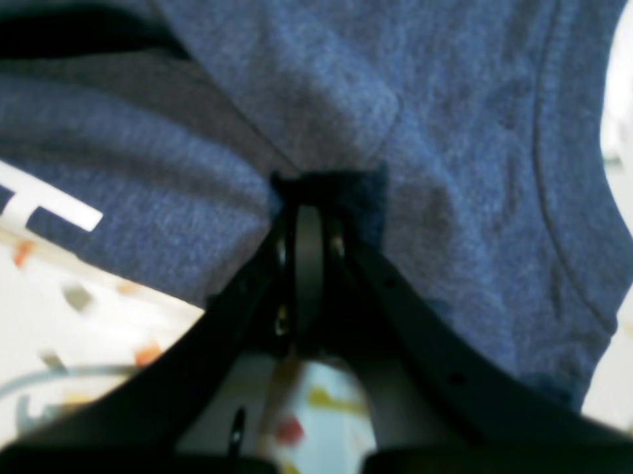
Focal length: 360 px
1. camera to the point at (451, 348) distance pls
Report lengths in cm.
6.2 cm
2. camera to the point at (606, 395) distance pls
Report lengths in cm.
12.1 cm
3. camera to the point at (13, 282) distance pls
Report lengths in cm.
9.5 cm
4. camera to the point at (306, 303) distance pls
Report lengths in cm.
9.2 cm
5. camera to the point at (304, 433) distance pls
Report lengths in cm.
10.7 cm
